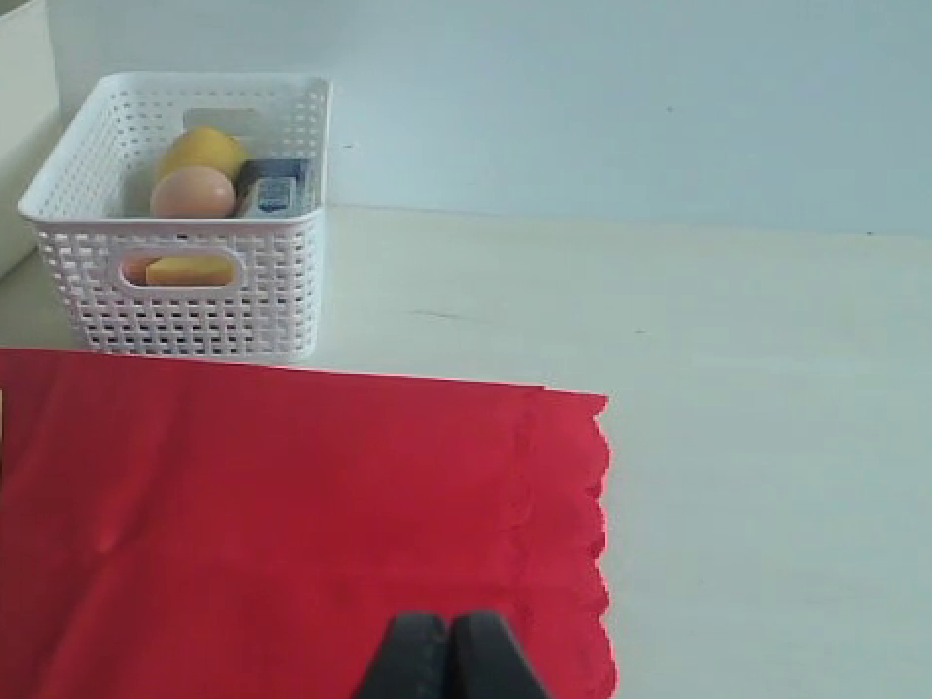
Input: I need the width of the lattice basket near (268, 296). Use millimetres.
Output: 146 mm
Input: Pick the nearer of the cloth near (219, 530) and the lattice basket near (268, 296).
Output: The cloth
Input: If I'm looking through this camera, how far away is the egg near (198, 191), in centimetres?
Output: 57.6 cm
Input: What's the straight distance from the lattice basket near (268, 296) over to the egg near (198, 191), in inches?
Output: 4.7 in
